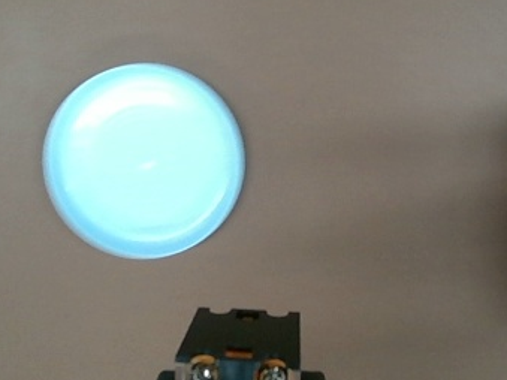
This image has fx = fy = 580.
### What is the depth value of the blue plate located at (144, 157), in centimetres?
around 56.8 centimetres

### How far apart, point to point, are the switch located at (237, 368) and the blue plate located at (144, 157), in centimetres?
around 45.7 centimetres

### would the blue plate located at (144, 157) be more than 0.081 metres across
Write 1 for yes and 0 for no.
1

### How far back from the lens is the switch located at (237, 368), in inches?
around 5.3 inches

